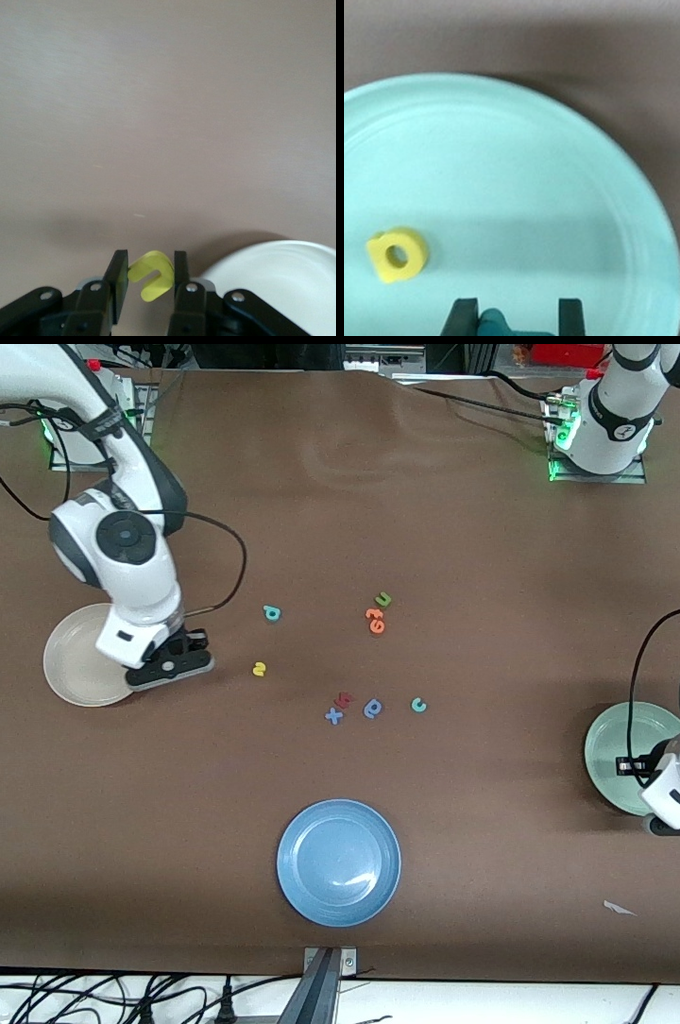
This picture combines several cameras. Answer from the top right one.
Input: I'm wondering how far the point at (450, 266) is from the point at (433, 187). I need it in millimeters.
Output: Estimated: 40 mm.
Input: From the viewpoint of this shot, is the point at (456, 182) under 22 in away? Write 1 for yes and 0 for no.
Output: 1
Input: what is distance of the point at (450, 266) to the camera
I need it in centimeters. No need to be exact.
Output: Maybe 24 cm.
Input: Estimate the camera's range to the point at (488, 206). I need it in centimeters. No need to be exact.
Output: About 23 cm.
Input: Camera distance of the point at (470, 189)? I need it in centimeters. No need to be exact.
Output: The depth is 23 cm.
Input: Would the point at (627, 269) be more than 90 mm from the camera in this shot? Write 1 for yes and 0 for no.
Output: 1
